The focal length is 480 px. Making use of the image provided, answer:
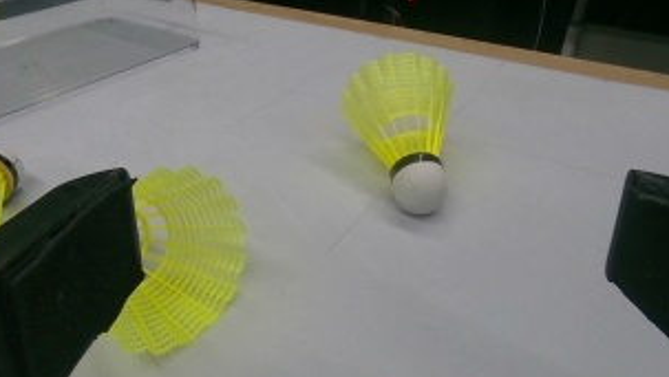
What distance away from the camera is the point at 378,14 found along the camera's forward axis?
174.5 cm

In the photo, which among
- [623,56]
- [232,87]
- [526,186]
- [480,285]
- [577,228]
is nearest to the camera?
[480,285]

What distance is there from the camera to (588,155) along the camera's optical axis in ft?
0.951

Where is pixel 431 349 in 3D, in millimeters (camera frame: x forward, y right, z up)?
(178, 36, -59)

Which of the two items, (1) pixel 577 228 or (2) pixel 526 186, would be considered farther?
(2) pixel 526 186

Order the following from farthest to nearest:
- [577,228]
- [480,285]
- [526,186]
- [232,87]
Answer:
[232,87] → [526,186] → [577,228] → [480,285]

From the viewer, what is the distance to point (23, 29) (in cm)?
30.6

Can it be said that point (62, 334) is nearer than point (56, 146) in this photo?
Yes

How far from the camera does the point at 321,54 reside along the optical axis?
16.91 inches

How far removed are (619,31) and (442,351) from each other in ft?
4.988

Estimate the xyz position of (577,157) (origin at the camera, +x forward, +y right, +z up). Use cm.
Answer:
(28.8, 14.6, 1.9)

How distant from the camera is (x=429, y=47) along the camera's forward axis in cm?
44.7

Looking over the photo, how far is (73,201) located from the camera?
0.073 metres

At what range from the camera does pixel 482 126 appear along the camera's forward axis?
12.52 inches

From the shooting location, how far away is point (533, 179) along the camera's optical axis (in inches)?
10.58

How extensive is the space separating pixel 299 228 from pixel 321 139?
0.087m

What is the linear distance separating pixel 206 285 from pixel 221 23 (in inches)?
14.92

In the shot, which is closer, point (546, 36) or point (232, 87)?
point (232, 87)

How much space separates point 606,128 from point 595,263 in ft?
0.464

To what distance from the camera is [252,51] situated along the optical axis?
1.415 feet

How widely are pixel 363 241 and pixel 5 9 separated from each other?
26.5 centimetres

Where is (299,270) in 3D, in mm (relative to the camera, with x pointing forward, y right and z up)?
(210, -15, -35)

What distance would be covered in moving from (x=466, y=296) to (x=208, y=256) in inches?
4.22
